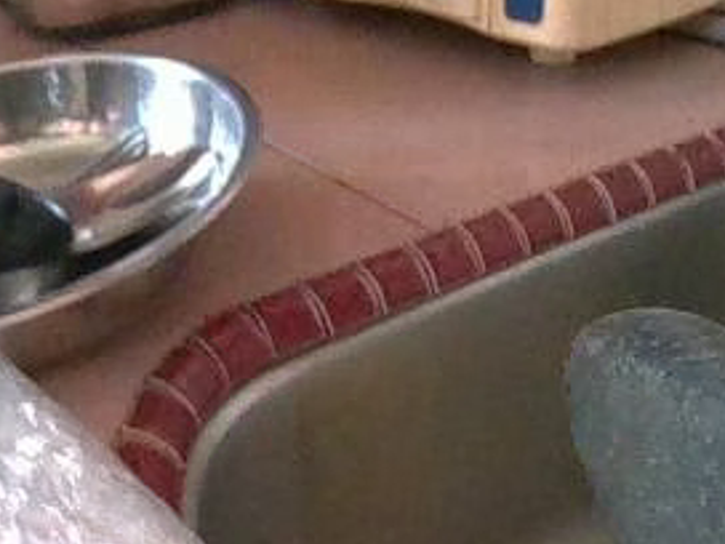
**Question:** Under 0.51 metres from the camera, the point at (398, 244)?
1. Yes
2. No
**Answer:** 1. Yes

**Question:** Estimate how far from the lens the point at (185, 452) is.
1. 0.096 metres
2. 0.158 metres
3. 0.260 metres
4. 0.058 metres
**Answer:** 3. 0.260 metres

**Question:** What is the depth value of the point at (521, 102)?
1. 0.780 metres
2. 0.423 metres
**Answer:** 2. 0.423 metres

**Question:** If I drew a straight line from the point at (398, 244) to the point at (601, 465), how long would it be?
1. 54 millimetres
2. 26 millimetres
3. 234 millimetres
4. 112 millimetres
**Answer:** 3. 234 millimetres

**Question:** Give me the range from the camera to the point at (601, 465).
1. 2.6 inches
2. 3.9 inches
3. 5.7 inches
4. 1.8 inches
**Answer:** 2. 3.9 inches

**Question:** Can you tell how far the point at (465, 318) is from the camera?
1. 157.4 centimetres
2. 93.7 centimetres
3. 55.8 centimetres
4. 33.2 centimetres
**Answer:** 4. 33.2 centimetres

